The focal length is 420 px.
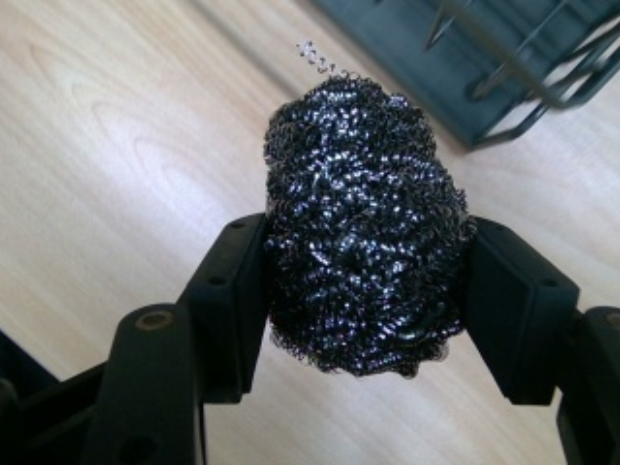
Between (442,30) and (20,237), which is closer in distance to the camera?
(442,30)

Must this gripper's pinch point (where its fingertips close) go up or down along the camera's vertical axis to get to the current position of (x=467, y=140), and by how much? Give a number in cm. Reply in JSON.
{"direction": "up", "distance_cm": 5.1}

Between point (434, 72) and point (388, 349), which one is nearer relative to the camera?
point (388, 349)

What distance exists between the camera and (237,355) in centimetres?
7.2

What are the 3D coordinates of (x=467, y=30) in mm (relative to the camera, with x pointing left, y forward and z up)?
(-70, 181, 89)

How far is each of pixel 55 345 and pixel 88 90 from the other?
0.146 meters

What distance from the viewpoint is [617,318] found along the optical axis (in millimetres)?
65

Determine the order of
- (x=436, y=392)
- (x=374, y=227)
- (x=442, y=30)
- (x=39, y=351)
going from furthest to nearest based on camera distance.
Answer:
(x=39, y=351) > (x=436, y=392) > (x=442, y=30) > (x=374, y=227)

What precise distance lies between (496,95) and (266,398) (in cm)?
19.5

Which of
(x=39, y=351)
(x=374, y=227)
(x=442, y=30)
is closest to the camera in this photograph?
(x=374, y=227)

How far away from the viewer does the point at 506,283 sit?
7.2 cm

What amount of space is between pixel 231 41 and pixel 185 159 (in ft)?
0.216

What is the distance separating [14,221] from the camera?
0.800ft

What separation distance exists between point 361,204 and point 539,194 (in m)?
0.174

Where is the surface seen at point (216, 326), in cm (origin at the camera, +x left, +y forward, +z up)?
(1.5, 7.0, -1.6)

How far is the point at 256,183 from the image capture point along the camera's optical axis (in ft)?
0.735

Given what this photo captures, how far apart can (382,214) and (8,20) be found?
261 millimetres

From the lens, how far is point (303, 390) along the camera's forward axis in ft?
0.765

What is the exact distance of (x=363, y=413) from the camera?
231 mm

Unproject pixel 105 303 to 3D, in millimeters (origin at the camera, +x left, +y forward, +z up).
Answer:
(115, 242, -40)

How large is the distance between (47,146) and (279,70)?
135mm

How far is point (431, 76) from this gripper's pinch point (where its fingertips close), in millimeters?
121

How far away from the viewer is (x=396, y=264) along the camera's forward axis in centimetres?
7.2

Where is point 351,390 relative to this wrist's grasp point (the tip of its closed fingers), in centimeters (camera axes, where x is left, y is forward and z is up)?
(-0.9, 11.8, -8.0)

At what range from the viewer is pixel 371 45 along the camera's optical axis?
199 mm

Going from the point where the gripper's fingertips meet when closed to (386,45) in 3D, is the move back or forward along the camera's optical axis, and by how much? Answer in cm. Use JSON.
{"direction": "forward", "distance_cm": 8.4}

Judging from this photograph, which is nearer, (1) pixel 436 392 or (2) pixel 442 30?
(2) pixel 442 30
